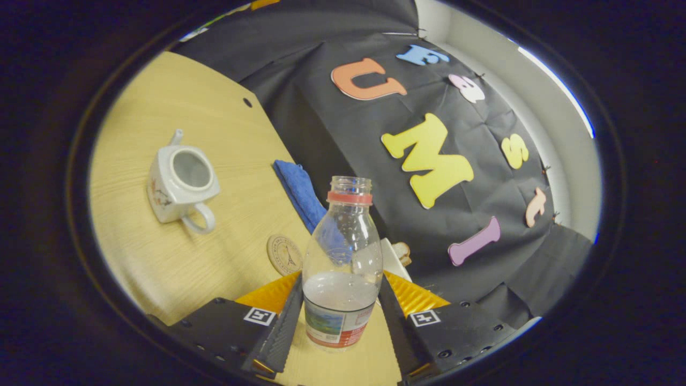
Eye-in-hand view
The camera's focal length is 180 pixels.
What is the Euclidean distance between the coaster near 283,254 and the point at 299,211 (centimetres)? 17.6 cm
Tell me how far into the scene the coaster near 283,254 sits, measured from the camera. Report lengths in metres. 0.277 m
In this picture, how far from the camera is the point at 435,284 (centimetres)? 62.1 cm
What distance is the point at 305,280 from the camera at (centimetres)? 11.1 cm
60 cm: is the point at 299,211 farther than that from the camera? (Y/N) N
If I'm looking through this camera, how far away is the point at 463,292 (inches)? 22.8 in
